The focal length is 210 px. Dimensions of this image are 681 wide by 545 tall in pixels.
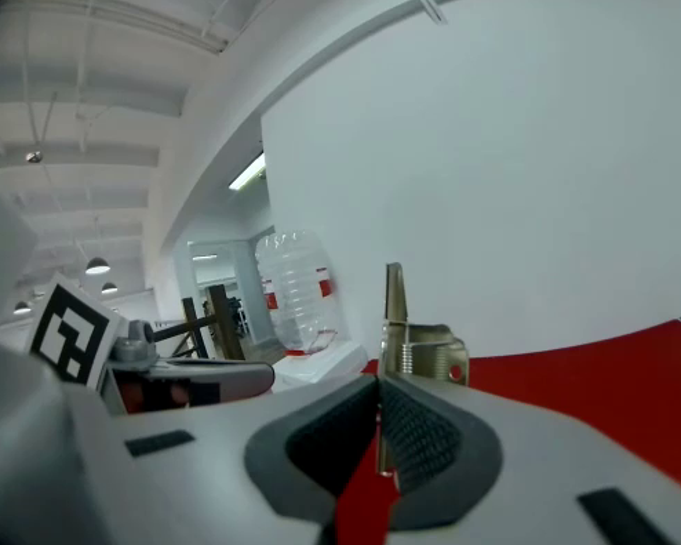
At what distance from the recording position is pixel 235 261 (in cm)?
460.6

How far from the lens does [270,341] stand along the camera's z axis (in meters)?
4.601

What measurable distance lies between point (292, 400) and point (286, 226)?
3.361 feet

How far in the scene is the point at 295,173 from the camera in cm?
95.2

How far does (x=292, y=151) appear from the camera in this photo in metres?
0.948

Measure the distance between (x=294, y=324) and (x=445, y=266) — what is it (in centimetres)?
55.2

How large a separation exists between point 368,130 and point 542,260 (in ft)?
2.461

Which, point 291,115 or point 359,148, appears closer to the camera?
point 359,148

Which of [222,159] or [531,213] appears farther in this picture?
[222,159]

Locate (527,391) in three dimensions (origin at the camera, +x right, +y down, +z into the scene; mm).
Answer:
(446, 300, 347)

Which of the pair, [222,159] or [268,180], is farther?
[222,159]

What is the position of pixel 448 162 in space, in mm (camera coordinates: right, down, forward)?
(333, -354, 556)

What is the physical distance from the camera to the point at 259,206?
4185 mm

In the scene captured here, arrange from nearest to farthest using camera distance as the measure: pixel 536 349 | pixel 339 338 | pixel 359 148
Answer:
1. pixel 536 349
2. pixel 359 148
3. pixel 339 338

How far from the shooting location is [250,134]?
126.4cm

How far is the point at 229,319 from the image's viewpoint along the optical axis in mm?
1955

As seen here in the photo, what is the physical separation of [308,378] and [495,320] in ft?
2.055

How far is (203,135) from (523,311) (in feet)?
7.872

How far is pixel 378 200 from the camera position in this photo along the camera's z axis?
2.363 feet

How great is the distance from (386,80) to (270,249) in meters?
0.782

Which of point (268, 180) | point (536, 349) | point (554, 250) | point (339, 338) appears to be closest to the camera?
point (554, 250)

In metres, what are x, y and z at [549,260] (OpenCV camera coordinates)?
(0.588, -0.035, 0.417)

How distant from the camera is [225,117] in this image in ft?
4.086
